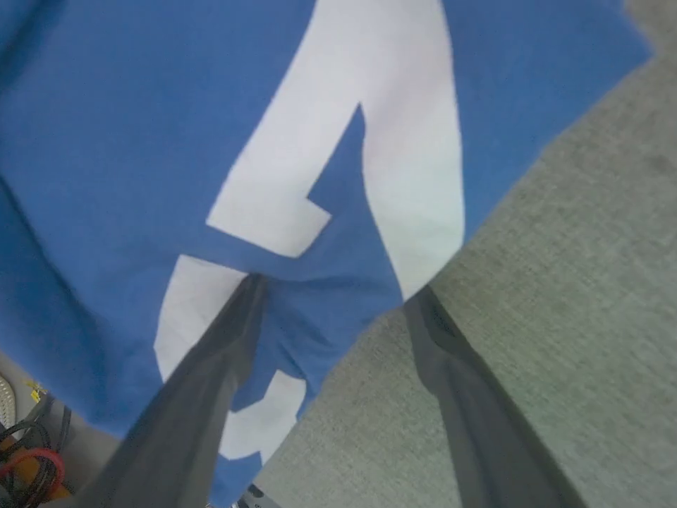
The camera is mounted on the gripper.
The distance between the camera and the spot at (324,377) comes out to 10.6 cm.
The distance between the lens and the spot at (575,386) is 8.4 cm.
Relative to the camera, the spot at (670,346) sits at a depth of 7.6 cm.
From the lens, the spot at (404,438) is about 10.3 cm away.
